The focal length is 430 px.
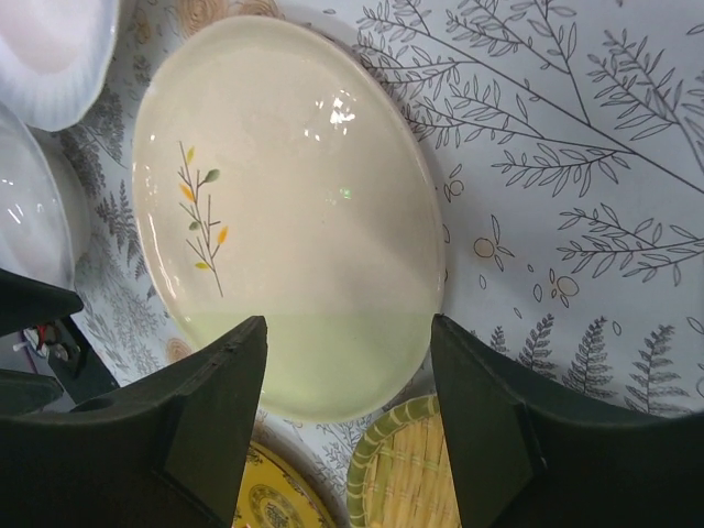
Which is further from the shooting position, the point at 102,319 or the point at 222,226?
the point at 102,319

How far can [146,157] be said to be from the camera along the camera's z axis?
0.863 feet

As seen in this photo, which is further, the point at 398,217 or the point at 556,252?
the point at 398,217

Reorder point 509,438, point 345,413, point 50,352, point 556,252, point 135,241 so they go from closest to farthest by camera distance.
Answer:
point 509,438, point 556,252, point 345,413, point 135,241, point 50,352

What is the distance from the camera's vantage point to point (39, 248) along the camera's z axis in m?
0.376

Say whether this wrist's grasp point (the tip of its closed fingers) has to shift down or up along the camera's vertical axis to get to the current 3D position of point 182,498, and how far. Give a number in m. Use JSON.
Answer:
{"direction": "down", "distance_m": 0.022}

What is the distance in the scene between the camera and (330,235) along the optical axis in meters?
0.213

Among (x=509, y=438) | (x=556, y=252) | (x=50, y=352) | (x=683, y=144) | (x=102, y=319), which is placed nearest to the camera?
(x=509, y=438)

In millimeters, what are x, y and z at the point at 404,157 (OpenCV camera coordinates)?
(22, -46, 180)

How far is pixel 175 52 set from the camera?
217mm

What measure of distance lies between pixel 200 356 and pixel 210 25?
0.167 meters

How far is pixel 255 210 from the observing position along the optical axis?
0.753 ft

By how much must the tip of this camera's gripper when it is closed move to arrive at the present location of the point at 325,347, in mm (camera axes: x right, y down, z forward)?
(-14, 24, 89)

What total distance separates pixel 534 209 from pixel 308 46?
0.118 m

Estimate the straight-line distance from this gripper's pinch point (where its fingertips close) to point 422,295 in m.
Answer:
0.057

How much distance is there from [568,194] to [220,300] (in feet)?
0.656

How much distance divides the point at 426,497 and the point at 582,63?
0.198 meters

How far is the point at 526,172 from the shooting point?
156 mm

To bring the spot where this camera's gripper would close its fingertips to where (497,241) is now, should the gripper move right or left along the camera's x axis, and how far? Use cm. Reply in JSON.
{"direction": "right", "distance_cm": 5.8}

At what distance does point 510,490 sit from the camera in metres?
0.074

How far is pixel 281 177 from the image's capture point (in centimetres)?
21.8

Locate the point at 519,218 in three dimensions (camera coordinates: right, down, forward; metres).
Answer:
(0.063, -0.019, 0.163)

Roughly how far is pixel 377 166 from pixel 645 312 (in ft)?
0.379

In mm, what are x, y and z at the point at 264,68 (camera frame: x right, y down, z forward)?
(-42, -95, 204)

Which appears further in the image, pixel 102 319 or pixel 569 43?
pixel 102 319

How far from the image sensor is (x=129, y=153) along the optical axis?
289 millimetres

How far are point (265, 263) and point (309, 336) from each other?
0.155 feet
